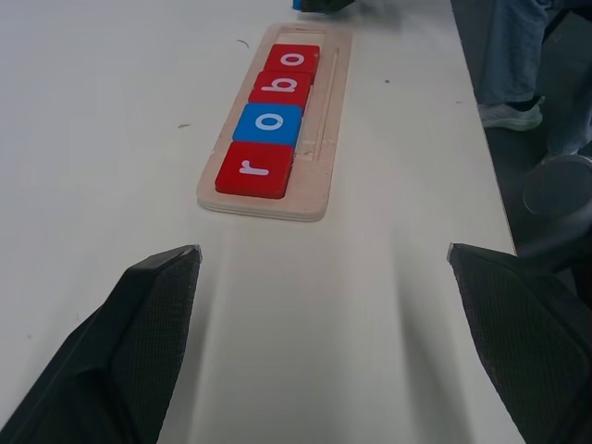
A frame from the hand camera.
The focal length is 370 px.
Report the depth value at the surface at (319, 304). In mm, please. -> About 149mm from the camera.
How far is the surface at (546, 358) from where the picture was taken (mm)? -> Somewhere near 66mm.
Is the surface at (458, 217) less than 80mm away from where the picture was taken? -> No.
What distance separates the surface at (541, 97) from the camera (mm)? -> About 1068mm from the camera.
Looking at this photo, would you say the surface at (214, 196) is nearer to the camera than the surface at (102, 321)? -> No.
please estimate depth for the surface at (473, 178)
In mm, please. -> Its depth is about 189mm.
